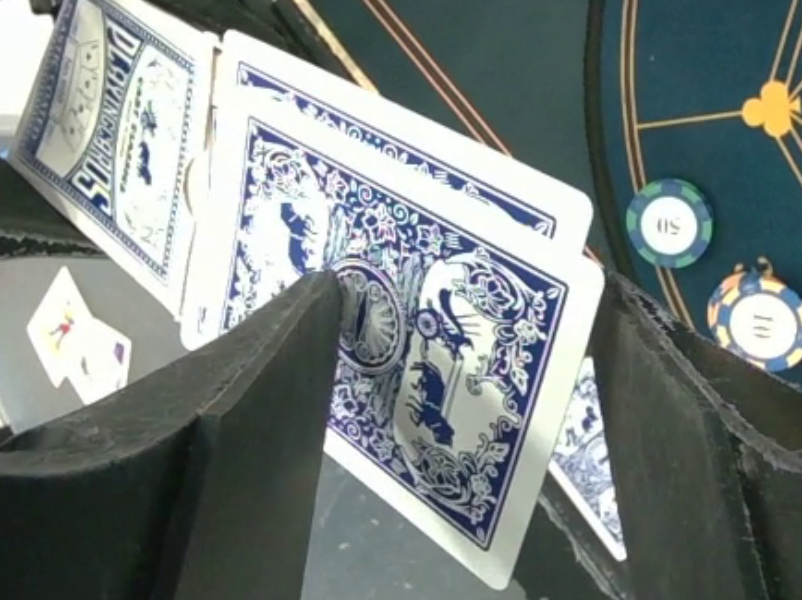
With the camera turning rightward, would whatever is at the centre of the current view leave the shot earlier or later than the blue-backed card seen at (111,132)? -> later
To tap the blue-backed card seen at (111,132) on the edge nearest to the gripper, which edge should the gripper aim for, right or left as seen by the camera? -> right
